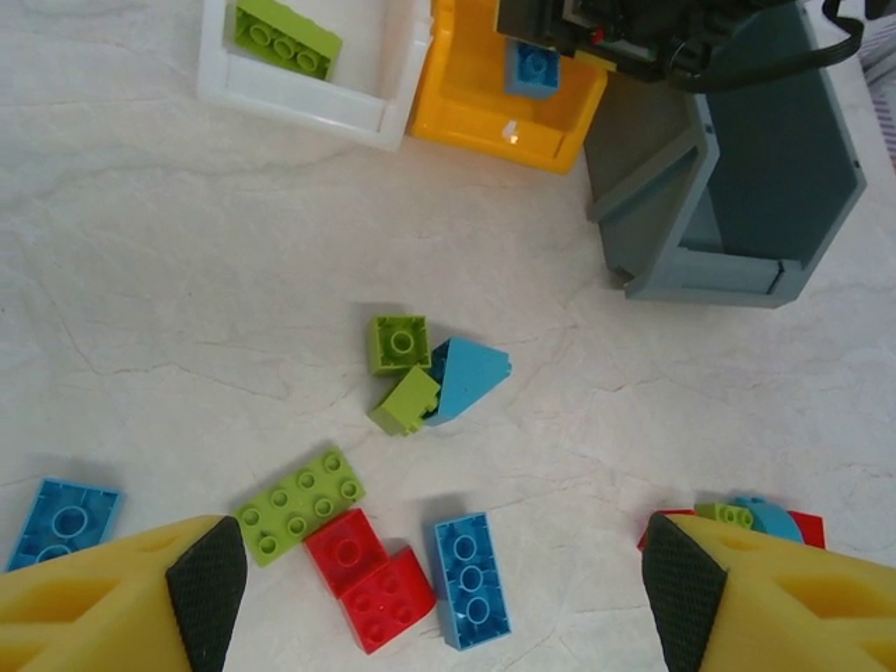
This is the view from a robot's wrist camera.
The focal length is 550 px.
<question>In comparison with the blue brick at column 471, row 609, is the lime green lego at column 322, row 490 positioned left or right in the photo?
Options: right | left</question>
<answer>left</answer>
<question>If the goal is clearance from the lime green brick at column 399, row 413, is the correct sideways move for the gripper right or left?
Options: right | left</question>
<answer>right</answer>
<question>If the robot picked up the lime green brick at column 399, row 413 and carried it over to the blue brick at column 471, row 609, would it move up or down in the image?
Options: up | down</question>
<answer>down</answer>
